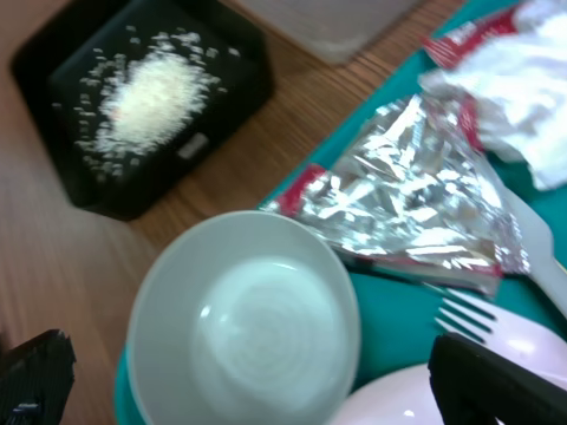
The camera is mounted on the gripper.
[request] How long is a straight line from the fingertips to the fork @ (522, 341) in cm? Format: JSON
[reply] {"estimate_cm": 14.7}
